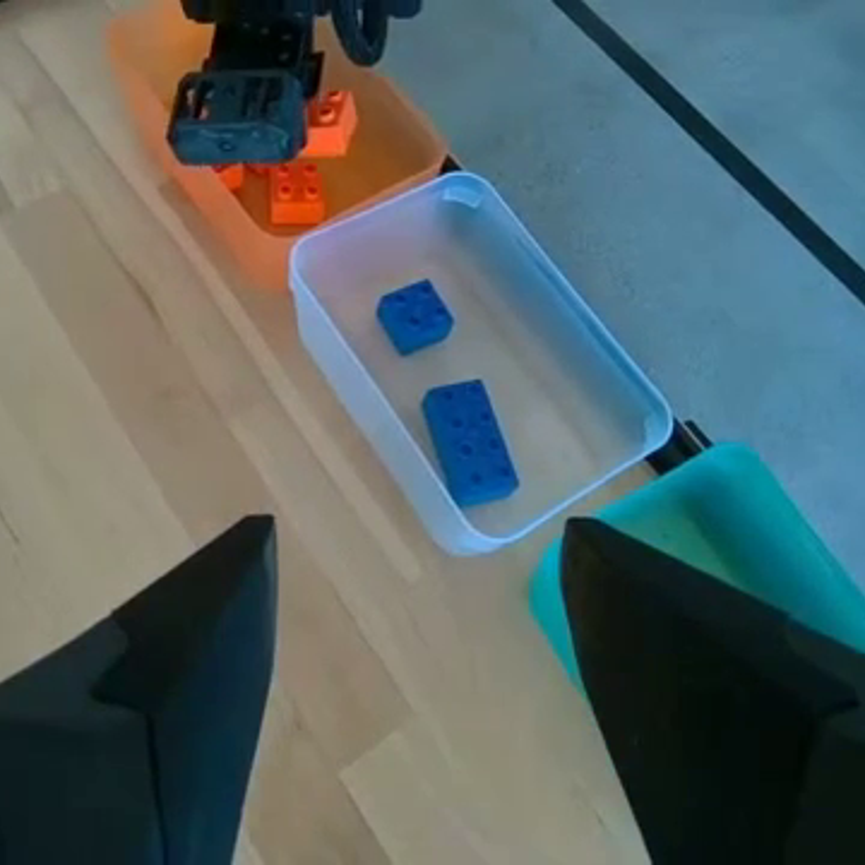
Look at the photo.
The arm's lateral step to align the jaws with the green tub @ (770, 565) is 217 millimetres right.
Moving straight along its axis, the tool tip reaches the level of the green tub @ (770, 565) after 260 millimetres.
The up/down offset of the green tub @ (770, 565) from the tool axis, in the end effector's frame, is 153 millimetres down.
